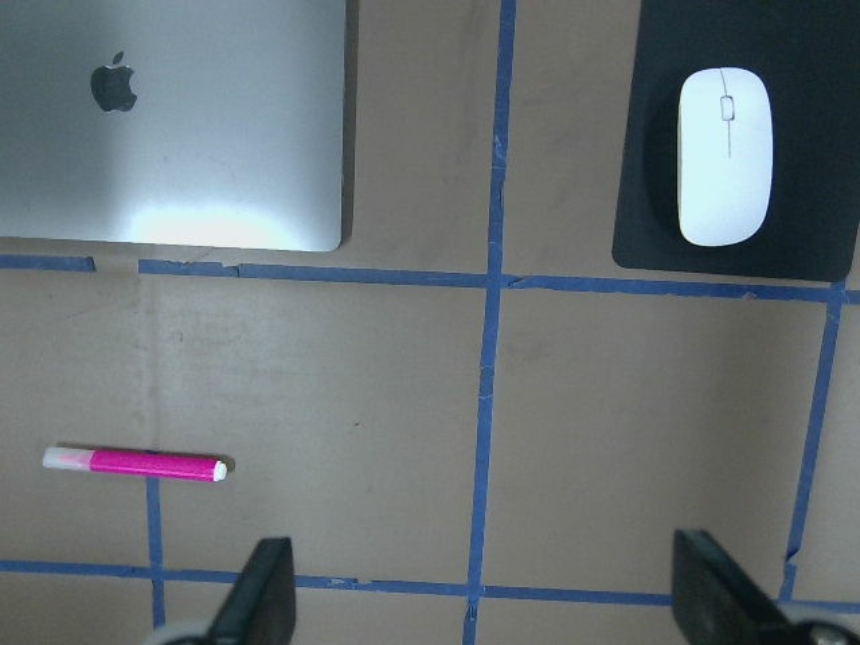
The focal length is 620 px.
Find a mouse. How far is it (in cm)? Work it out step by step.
Location: (723, 106)
Endpoints: (724, 67), (724, 245)
Apparent size = 245 − 67 = 178 px
Physical size ≈ 11.3 cm
Distance = focal length × physical size ÷ apparent size = 620 × 11.3 ÷ 178 = 39.4 cm
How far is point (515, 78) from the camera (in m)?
0.410
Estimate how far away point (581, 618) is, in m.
0.484
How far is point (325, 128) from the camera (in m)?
0.412
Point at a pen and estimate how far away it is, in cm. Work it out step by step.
Location: (121, 462)
Endpoints: (45, 456), (225, 471)
Apparent size = √((225 − 45)² + (471 − 456)²) = 181 px
Physical size ≈ 13.7 cm
Distance = focal length × physical size ÷ apparent size = 620 × 13.7 ÷ 181 = 46.9 cm
